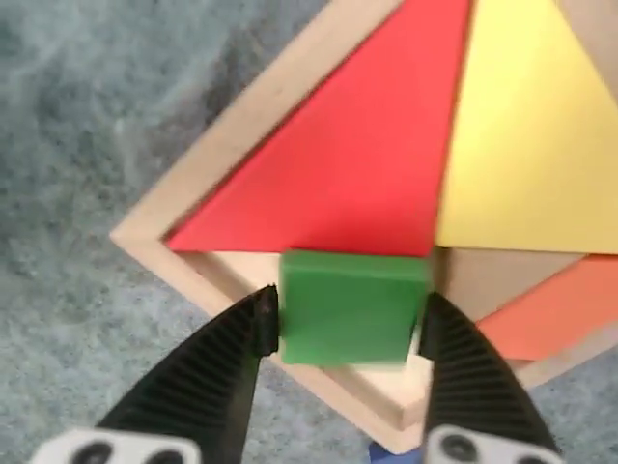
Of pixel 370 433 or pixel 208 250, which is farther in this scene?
pixel 370 433

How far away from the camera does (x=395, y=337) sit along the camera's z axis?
12.2 cm

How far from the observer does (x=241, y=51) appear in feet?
0.344

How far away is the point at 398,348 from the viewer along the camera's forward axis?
0.407 feet

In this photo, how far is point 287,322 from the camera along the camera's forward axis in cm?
11.9

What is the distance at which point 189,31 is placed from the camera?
0.103m

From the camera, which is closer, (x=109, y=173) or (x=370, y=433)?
(x=109, y=173)

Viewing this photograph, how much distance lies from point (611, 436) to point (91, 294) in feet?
0.642

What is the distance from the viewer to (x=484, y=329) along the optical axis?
5.11 inches

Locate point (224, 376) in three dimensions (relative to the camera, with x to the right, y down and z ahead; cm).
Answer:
(-1.7, 3.1, 9.3)

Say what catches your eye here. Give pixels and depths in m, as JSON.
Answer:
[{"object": "wooden tray", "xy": [249, 111], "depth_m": 0.104}, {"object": "yellow triangle", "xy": [512, 144], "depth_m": 0.103}, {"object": "green square", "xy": [348, 308], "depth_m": 0.118}, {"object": "red triangle", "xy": [348, 163], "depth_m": 0.107}]

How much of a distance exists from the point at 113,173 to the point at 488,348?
10.5cm

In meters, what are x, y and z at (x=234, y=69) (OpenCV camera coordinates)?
(-0.017, -0.038, 0.107)

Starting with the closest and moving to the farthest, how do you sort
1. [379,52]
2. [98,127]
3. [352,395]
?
1. [379,52]
2. [98,127]
3. [352,395]

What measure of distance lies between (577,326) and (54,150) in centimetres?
15.5

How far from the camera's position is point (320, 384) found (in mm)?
142

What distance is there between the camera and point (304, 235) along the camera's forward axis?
0.388 ft

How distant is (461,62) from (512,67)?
1.1 cm
